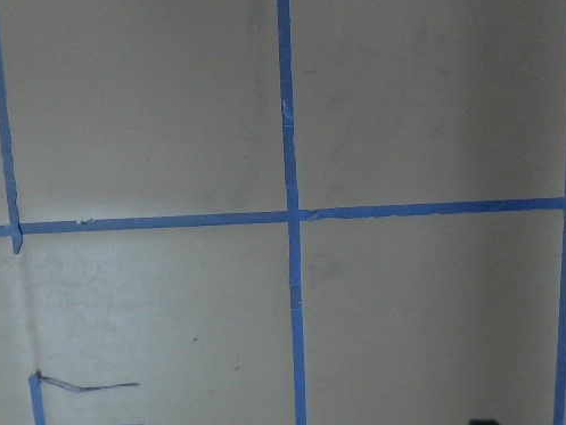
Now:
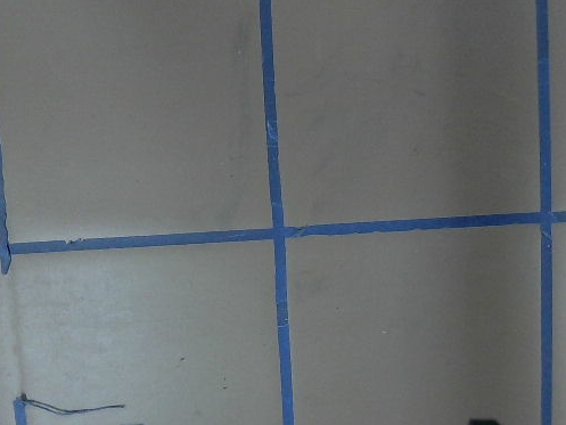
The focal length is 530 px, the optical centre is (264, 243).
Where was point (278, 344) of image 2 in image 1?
[291, 327]
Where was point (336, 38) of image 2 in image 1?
[357, 11]
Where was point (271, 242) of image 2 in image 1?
[285, 224]
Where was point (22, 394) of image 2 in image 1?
[37, 372]
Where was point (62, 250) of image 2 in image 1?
[73, 230]
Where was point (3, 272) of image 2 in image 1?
[15, 252]
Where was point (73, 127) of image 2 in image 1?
[83, 104]
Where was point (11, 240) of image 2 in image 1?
[23, 220]
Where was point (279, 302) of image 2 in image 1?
[292, 285]
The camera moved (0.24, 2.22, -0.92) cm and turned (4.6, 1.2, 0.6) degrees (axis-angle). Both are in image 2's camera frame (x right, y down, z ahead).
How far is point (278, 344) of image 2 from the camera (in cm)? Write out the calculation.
In image 1: (291, 327)
Lens distortion: small
With the camera's turn undone = (291, 327) rotated by (-4.6, -1.2, -0.6) degrees = (281, 371)
Parallax in y = 371 − 344 = 27 px
Pixels from centre = 371 − 243 = 128 px
Depth = (focal length × move down − pixels from centre × move ahead) ÷ parallax = (530 × 2.22 − 128 × (-0.92)) ÷ 27 = (1176.6 − (-117.76)) ÷ 27 = 1294.36 ÷ 27 = 47.9 cm
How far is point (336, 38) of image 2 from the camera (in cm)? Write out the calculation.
In image 1: (357, 11)
Lens distortion: small
With the camera's turn undone = (357, 11) rotated by (-4.6, -1.2, -0.6) degrees = (341, 60)
Parallax in y = 60 − 38 = 22 px
Pixels from centre = 60 − 243 = -183 px
Depth = (focal length × move down − pixels from centre × move ahead) ÷ parallax = (530 × 2.22 − (-183) × (-0.92)) ÷ 22 = (1176.6 − 168.36) ÷ 22 = 1008.24 ÷ 22 = 45.8 cm
